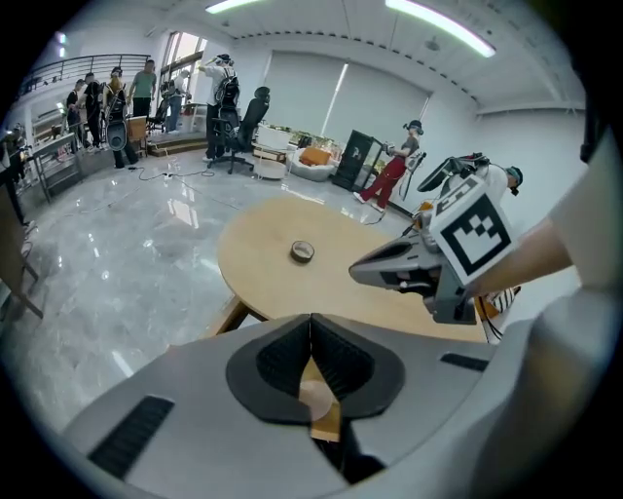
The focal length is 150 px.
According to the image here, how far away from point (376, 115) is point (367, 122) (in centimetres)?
23.8

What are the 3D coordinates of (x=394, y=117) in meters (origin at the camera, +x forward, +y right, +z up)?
(2.156, 1.728, 2.556)

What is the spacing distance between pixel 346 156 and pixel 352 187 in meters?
0.60

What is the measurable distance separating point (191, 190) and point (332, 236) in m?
1.54

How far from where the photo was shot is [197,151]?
2182 millimetres

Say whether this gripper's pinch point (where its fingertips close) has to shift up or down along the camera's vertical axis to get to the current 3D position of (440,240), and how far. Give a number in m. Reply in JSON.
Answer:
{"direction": "up", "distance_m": 0.056}

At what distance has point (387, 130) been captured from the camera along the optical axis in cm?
234.4

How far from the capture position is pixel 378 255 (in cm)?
20.7

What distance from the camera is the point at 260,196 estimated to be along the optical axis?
4.852ft

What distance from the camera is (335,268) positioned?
346 millimetres

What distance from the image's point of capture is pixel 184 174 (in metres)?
1.38

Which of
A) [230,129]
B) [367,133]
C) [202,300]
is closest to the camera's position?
[202,300]

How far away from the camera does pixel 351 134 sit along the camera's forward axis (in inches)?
84.00

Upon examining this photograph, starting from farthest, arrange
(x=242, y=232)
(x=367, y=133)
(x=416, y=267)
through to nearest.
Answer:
1. (x=367, y=133)
2. (x=242, y=232)
3. (x=416, y=267)

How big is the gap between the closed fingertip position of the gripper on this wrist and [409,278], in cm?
11.1

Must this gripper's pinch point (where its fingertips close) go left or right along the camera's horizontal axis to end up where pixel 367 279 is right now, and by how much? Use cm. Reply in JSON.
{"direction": "right", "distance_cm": 7.0}

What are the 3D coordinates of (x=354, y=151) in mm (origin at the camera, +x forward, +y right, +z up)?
(2330, 823, 1666)

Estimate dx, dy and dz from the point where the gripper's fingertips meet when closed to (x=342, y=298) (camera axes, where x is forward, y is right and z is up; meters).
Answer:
(0.177, 0.060, -0.060)

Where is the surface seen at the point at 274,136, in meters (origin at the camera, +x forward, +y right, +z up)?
(1.460, -0.397, 1.241)

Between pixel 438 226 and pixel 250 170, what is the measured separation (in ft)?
7.90

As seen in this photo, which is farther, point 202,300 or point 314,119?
point 314,119

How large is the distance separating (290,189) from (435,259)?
1.92 metres

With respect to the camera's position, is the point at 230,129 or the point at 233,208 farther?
the point at 230,129

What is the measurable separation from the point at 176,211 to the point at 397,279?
1414 mm

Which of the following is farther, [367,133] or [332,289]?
[367,133]

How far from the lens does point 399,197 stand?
9.310ft

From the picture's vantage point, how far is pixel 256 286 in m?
0.25
